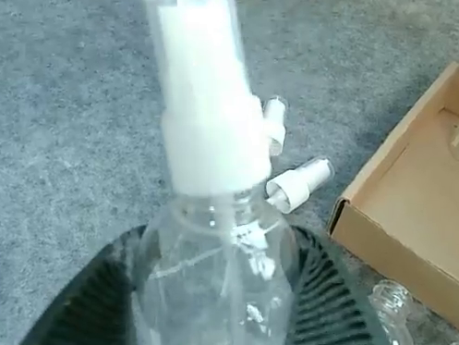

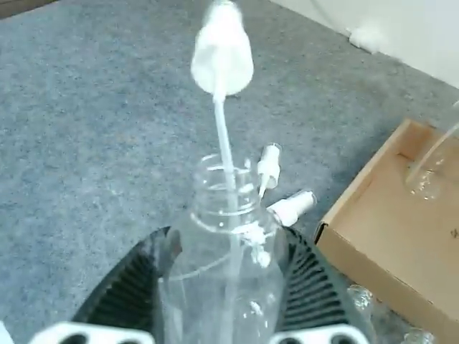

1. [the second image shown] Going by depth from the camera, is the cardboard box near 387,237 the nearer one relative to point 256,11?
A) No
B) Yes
B
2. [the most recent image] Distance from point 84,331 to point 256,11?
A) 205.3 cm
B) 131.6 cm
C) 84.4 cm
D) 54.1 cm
D
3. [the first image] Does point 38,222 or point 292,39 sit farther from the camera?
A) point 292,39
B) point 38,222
A
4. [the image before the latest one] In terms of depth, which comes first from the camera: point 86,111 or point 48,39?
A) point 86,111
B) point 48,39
A
